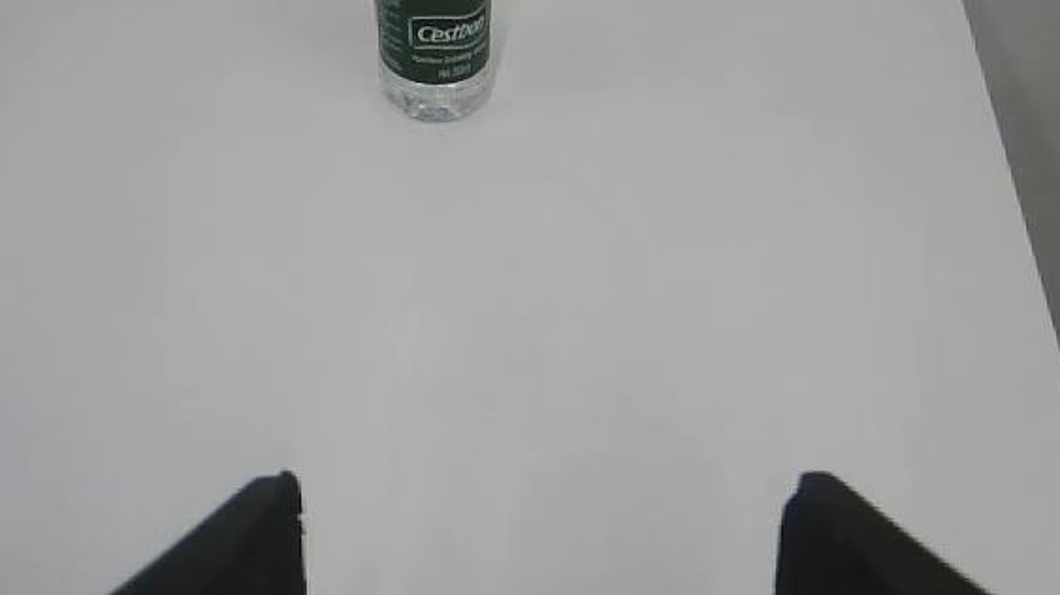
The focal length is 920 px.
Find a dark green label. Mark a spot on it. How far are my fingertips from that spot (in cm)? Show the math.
Where the fingertips would meet: at (537, 506), depth ≈ 12.1 cm
Dark green label: at (435, 34), depth ≈ 44.3 cm
Ahead = object depth − fingertip depth = 44.3 − 12.1 = 32.2 cm
Right of the fingertips ≈ -5.2 cm
Down from the fingertips ≈ -15.8 cm
Straight-line distance = √(ahead² + right² + down²) = √(32.2² + (-5.2)² + (-15.8)²) = 36.2 cm
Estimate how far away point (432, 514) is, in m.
0.356
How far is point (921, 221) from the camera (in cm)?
47.0
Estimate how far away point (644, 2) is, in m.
0.564
